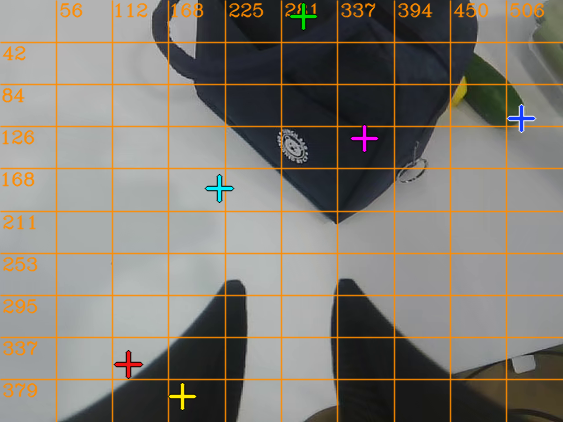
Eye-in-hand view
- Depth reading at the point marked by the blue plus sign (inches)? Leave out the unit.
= 18.2
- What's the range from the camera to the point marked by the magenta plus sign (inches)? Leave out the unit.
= 12.1
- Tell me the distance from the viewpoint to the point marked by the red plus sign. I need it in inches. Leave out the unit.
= 12.9
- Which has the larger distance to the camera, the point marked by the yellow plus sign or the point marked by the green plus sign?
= point marked by the green plus sign
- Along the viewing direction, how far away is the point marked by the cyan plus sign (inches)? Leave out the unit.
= 16.0
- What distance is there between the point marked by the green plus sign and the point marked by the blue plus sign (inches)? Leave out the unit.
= 11.8
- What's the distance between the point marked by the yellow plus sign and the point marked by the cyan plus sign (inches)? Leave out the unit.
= 13.6
